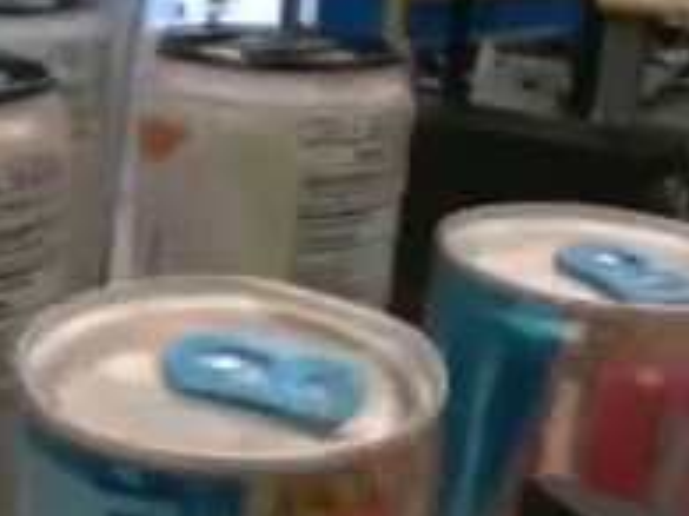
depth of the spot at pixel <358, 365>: 15 centimetres
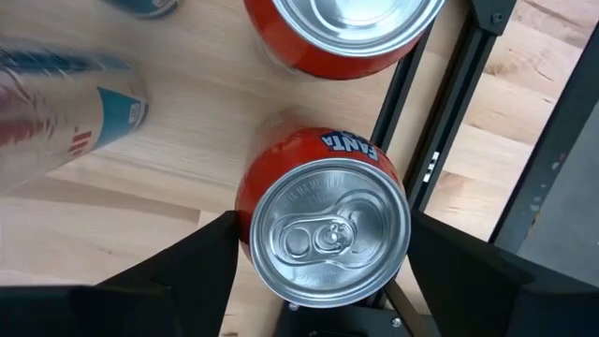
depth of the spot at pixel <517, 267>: 6 centimetres
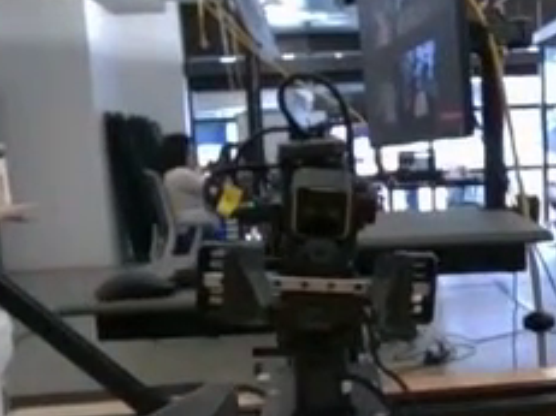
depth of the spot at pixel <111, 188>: 558 centimetres
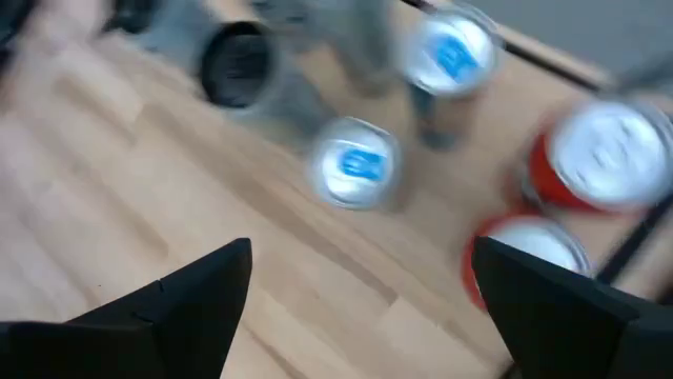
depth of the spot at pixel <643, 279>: 30 centimetres
